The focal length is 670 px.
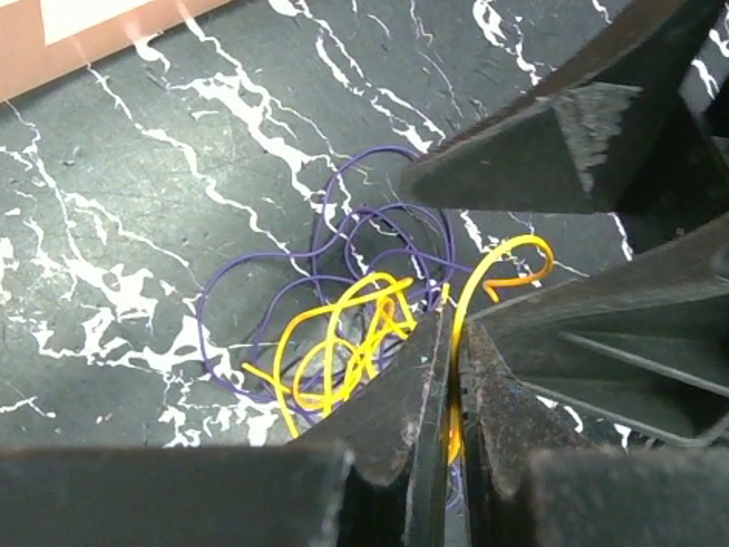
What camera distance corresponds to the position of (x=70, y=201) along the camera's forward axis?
301 mm

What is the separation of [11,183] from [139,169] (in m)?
0.049

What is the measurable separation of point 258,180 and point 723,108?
0.215 m

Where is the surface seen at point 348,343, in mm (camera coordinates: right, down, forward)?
(-7, 35, 338)

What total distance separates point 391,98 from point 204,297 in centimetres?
14.2

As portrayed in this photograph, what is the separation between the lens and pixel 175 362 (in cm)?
31.1

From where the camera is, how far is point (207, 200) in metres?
0.321

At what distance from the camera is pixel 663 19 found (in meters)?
0.167

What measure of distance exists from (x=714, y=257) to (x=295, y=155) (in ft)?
0.781

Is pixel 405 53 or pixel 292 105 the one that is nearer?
pixel 292 105

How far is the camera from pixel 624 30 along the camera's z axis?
17.7 centimetres

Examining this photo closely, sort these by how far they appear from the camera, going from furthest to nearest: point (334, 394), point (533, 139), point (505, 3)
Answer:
1. point (505, 3)
2. point (334, 394)
3. point (533, 139)

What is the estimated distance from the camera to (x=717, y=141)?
6.85 inches

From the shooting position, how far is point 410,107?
36.2 cm

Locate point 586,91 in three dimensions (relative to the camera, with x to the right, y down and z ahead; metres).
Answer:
(0.063, -0.052, 0.182)

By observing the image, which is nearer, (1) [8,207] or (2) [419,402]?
(2) [419,402]

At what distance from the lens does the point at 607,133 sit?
193mm
